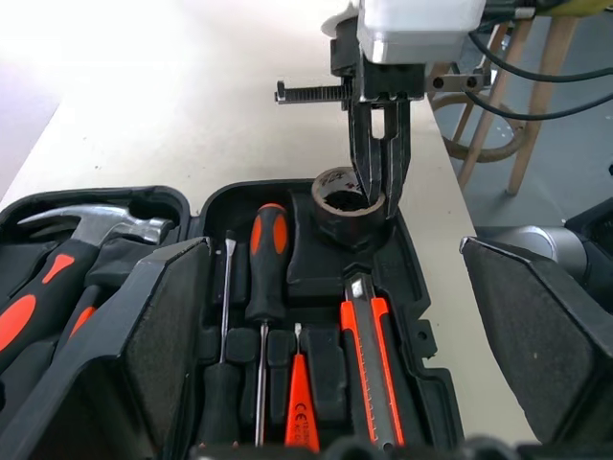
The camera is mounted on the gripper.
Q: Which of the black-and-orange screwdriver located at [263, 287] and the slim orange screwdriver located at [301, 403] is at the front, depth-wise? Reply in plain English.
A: That would be the slim orange screwdriver.
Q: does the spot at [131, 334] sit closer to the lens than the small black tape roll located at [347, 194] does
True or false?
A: true
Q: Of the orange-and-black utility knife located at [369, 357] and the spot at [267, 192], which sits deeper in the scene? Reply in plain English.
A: The spot at [267, 192] lies farther out.
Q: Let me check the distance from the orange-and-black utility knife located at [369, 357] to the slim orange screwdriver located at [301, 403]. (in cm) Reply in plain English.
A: It comes to 4.2 centimeters.
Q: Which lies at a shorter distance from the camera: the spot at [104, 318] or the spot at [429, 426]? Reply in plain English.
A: The spot at [104, 318] is closer to the camera.
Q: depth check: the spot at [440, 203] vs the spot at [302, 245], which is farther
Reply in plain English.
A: That's the spot at [440, 203].
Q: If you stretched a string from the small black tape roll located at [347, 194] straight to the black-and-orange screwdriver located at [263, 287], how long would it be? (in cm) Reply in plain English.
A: Close to 8.3 centimeters.
